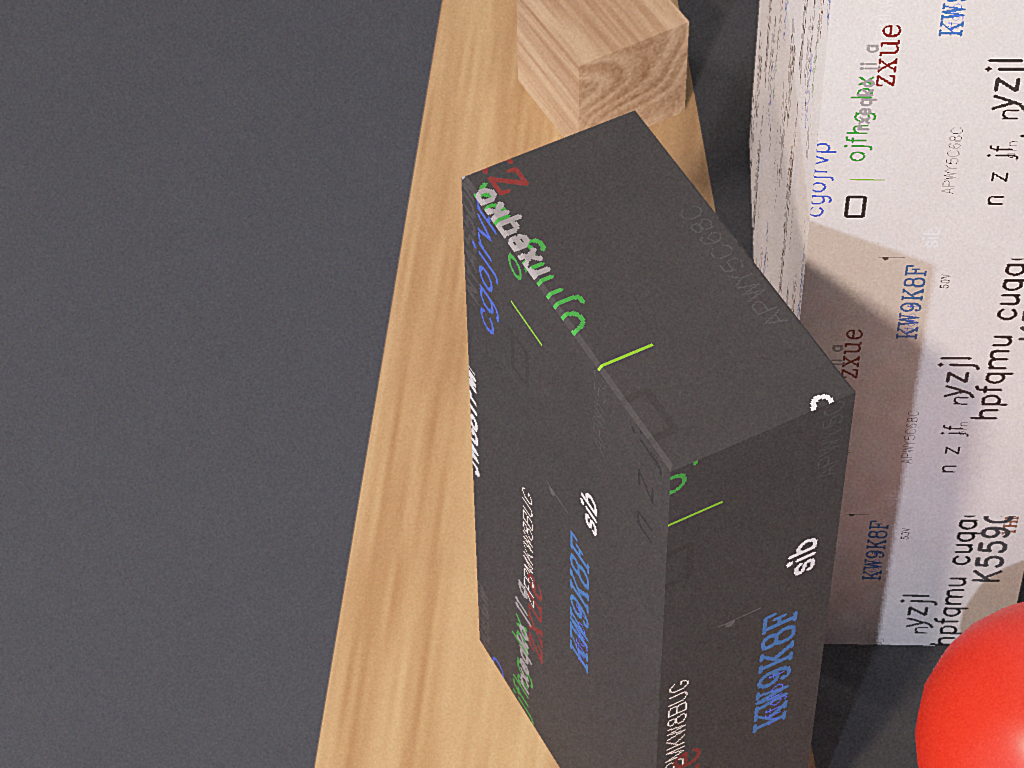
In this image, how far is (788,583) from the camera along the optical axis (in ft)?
1.776

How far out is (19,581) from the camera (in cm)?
177.1

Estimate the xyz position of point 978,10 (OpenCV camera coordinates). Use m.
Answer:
(0.083, -0.066, 0.502)

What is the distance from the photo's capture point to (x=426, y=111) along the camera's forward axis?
2.537ft

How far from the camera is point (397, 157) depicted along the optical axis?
6.565 feet

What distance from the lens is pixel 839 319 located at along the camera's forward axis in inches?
22.37

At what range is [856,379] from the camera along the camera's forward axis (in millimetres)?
583

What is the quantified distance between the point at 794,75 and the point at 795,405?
114 mm

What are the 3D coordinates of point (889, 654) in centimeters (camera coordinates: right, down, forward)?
(8.8, 6.3, 65.6)

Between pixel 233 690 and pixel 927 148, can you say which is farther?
pixel 233 690

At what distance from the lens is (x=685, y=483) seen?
0.498 meters

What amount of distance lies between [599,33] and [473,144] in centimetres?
4.8

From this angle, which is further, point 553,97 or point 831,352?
point 553,97

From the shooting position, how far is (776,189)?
646mm

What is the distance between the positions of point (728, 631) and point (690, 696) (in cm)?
1.9

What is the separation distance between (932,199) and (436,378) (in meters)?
0.201

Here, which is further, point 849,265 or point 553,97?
point 553,97

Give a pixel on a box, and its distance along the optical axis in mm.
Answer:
(645,463), 504 mm
